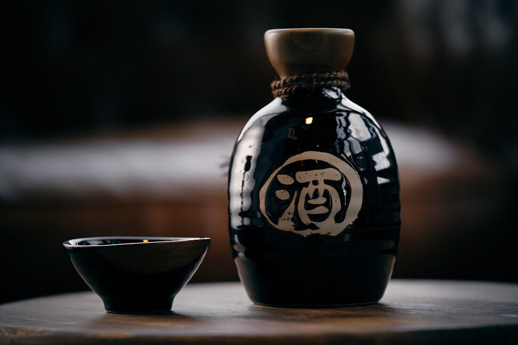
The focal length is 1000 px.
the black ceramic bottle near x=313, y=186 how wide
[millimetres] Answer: 88
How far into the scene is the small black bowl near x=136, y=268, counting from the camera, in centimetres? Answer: 49.7
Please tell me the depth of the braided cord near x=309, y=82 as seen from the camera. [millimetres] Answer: 540
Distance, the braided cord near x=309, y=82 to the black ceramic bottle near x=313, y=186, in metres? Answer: 0.064
